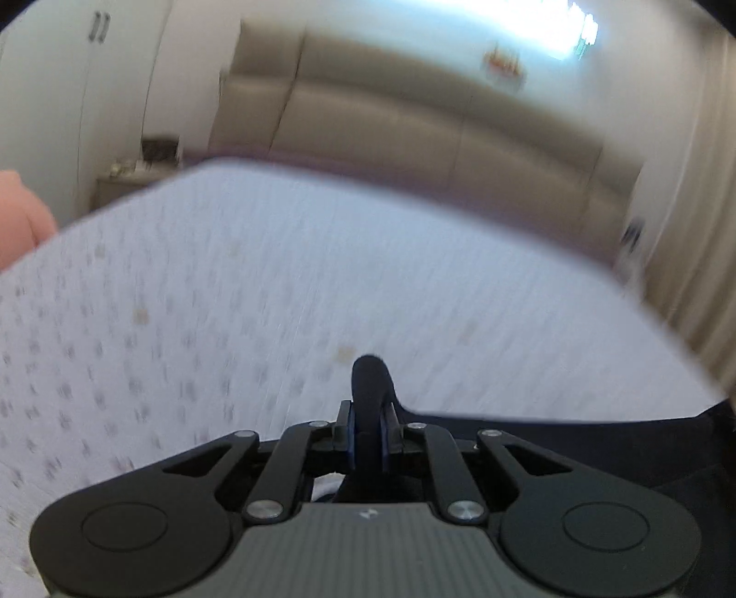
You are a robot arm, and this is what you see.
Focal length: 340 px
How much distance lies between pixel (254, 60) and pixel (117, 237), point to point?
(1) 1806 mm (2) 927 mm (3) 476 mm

2

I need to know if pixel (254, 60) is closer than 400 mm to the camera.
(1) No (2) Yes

1

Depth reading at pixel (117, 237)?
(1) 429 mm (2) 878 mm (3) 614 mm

1

